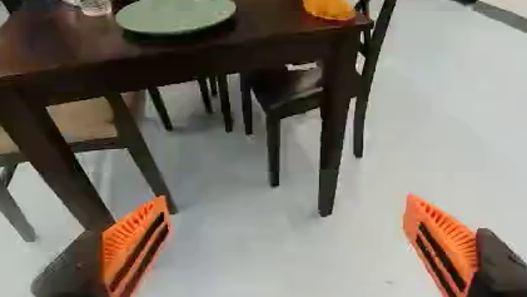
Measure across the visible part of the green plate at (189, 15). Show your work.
Real size: about 23.9 cm
Edge pixels: (117, 15), (233, 15)
Size in the image = 233 - 117 = 116 px
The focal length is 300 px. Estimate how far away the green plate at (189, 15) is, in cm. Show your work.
Depth = focal length * real size / size in the image = 300 * 23.9 / 116 = 61.8 cm
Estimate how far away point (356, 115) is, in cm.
121.3
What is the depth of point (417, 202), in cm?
16.9
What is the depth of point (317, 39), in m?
0.626
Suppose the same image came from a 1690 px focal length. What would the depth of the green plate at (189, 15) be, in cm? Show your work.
Depth = focal length * real size / size in the image = 1690 * 23.9 / 116 = 348.2 cm
